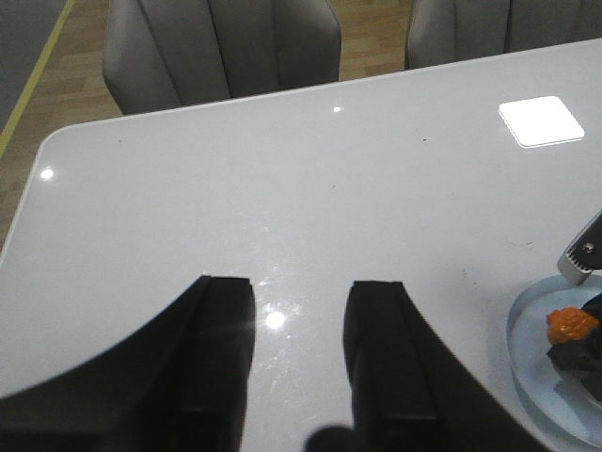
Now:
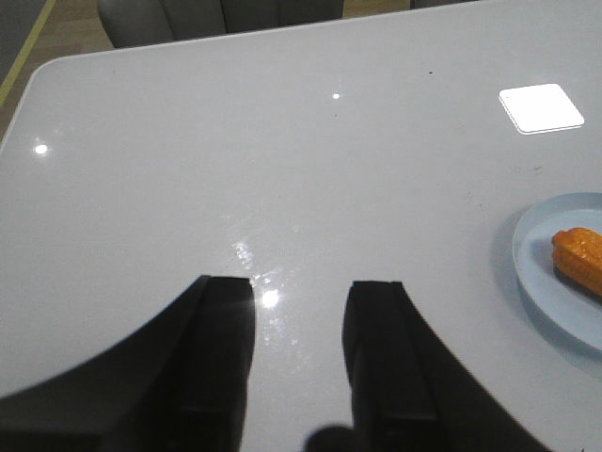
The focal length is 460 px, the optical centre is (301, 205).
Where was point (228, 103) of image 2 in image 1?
[232, 172]
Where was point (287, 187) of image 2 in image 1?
[290, 263]
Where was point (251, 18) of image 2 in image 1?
[253, 69]
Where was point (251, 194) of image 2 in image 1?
[256, 270]
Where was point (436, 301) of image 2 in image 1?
hidden
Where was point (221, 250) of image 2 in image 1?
hidden
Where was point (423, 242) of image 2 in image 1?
hidden
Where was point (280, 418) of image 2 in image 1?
out of view
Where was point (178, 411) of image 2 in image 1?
on the gripper
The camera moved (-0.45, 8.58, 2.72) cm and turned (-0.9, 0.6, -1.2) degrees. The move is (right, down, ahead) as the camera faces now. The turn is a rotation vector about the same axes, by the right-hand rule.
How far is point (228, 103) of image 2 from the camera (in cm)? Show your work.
Match in image 1: (232, 172)
Lens distortion: small
Without the rotation = (232, 172) rotated by (0.9, -0.6, 1.2) degrees = (228, 163)
Disparity in y = 163 - 103 = 60 px
Pixels from centre = 163 - 205 = -42 px
Depth = (focal length * move down - pixels from centre * move ahead) / disparity = (460 * 8.58 - (-42) * 2.72) / 60 = (3946.8 - (-114.24)) / 60 = 4061.04 / 60 = 67.7 cm
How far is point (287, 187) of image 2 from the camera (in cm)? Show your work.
Match in image 1: (290, 263)
Lens distortion: small
Without the rotation = (290, 263) rotated by (0.9, -0.6, 1.2) degrees = (284, 255)
Disparity in y = 255 - 187 = 68 px
Pixels from centre = 255 - 205 = 50 px
Depth = (focal length * move down - pixels from centre * move ahead) / disparity = (460 * 8.58 - 50 * 2.72) / 68 = (3946.8 - 136) / 68 = 3810.8 / 68 = 56.0 cm
